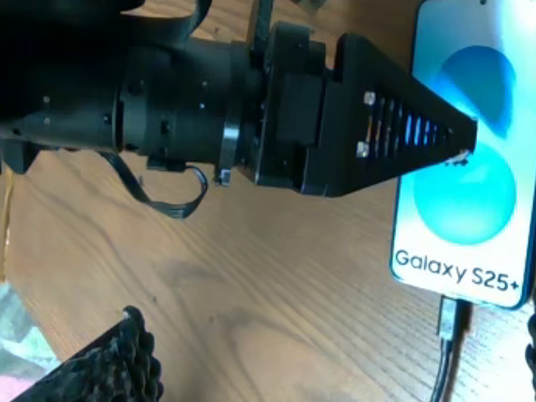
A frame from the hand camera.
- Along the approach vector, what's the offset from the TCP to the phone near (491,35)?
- Around 0.187 metres.
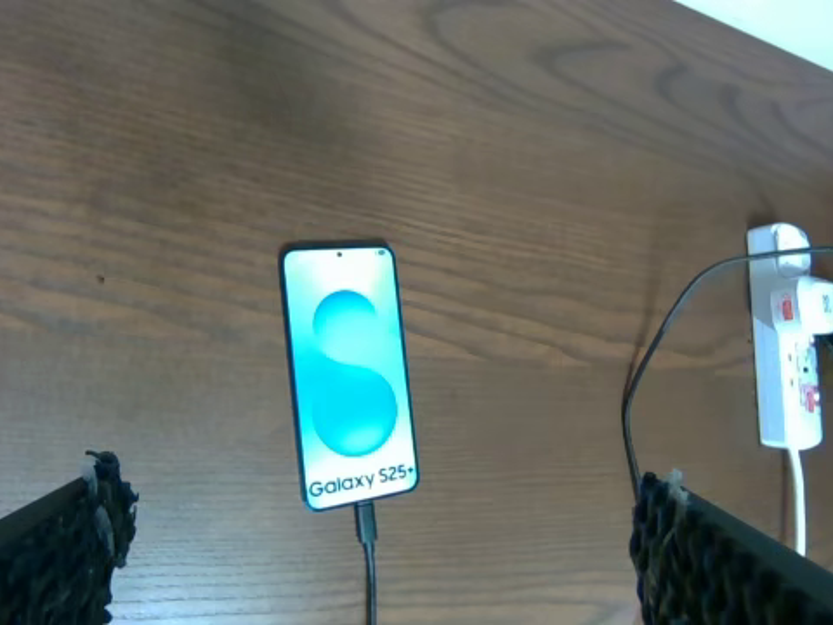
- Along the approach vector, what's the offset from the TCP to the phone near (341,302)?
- Around 0.244 metres.
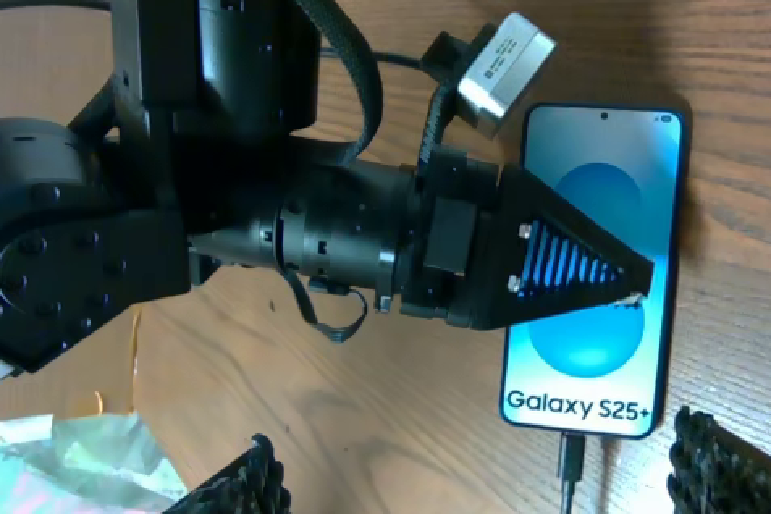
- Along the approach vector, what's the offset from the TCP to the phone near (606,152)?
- Around 0.183 metres.
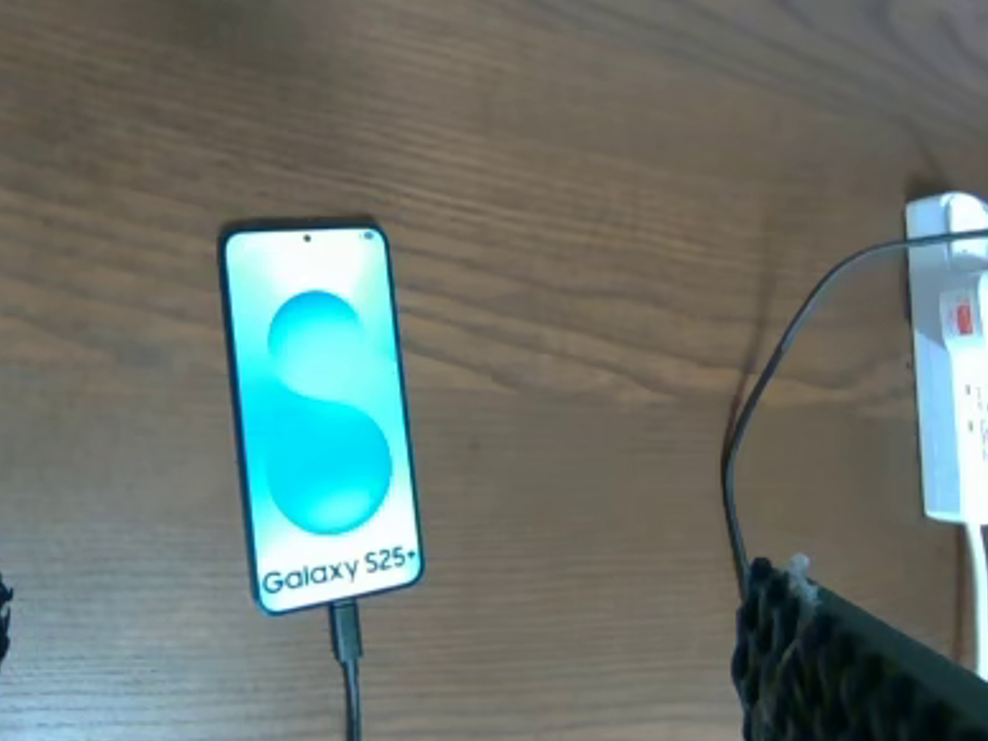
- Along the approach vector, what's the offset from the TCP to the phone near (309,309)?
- Around 0.244 metres.
